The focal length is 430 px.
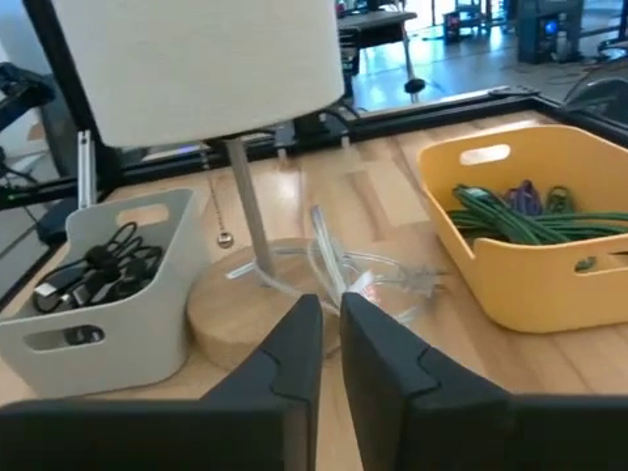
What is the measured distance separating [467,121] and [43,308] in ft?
2.184

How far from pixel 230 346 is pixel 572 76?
12.509 feet

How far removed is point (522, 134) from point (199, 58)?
12.76 inches

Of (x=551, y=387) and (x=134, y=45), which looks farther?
(x=551, y=387)

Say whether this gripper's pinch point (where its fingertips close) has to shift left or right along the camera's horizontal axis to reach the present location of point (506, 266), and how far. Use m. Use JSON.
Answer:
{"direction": "right", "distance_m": 0.108}

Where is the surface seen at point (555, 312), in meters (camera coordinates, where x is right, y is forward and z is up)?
(0.148, 0.266, -0.047)

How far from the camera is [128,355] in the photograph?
0.940 feet

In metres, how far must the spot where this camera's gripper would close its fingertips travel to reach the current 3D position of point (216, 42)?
0.159

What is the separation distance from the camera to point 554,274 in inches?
9.69

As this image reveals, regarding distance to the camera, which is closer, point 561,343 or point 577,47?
point 561,343

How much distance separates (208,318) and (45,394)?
13.6 cm

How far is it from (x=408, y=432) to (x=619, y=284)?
24.8cm

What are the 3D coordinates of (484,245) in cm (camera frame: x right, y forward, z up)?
(10.2, 25.9, -0.6)

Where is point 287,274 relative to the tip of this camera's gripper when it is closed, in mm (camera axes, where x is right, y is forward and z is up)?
(-27, 238, -12)

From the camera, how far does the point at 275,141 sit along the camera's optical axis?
2.401 ft

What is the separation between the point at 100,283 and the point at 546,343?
13.39 inches

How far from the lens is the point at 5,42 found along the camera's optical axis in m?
3.774

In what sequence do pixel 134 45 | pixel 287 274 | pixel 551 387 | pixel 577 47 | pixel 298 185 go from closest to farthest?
pixel 134 45, pixel 551 387, pixel 287 274, pixel 298 185, pixel 577 47

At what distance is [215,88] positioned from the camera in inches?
8.41

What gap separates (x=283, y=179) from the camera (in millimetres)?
630

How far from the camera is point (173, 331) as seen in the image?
30.5 cm

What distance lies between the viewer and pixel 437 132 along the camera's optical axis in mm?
691

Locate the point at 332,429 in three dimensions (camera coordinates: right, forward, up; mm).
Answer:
(11, 253, -117)

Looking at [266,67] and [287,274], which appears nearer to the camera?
[266,67]

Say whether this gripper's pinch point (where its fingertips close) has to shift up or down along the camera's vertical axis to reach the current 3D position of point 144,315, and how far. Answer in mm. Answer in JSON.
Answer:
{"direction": "down", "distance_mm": 35}

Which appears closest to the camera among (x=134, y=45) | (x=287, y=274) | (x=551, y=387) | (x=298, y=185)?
(x=134, y=45)

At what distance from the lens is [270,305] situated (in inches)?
12.48
